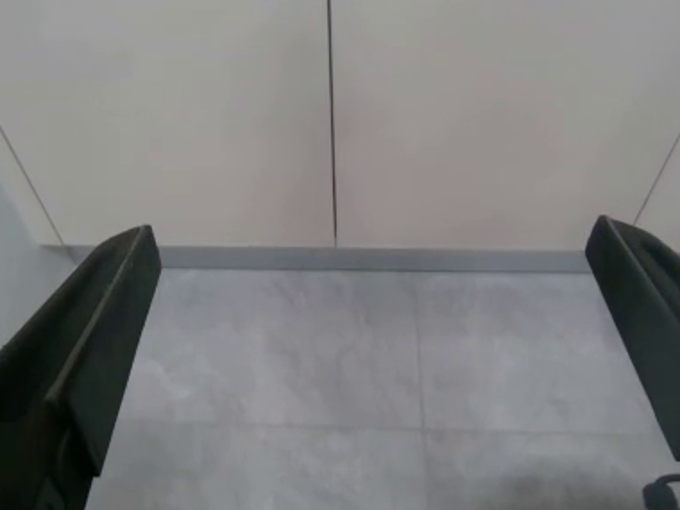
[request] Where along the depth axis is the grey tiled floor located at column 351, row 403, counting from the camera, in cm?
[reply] 84.4 cm.
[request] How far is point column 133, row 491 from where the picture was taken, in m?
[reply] 0.761 m.
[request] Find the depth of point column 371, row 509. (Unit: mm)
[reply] 747 mm.
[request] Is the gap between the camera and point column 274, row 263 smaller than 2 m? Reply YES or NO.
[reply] YES.
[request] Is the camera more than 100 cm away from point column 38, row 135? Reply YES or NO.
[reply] NO.
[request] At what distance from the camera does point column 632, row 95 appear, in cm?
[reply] 67.1 cm.
